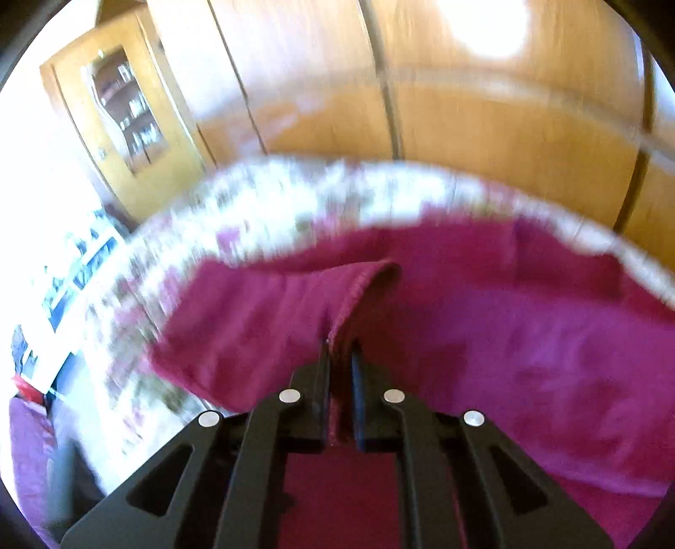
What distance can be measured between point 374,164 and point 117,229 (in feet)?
5.942

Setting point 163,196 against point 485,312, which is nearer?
point 485,312

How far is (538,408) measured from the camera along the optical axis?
0.391 ft

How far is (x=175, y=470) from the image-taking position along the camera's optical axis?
0.161 ft

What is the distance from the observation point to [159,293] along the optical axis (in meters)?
0.310

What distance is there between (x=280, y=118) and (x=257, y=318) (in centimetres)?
51.4

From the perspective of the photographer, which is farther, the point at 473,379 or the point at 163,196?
the point at 163,196

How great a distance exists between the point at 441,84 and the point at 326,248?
0.947 ft

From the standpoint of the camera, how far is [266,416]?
0.225 feet

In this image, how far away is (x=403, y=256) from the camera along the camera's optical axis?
0.707 ft

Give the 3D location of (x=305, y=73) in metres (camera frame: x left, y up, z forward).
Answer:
(0.059, 0.393, 0.374)

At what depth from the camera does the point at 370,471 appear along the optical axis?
140mm

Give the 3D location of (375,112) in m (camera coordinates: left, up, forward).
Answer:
(-0.065, 0.284, 0.369)

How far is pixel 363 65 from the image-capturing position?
30.5 centimetres

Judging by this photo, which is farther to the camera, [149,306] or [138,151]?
[138,151]

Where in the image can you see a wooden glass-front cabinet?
(122,114)

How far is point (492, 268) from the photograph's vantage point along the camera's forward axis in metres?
0.191

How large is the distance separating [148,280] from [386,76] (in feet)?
1.617
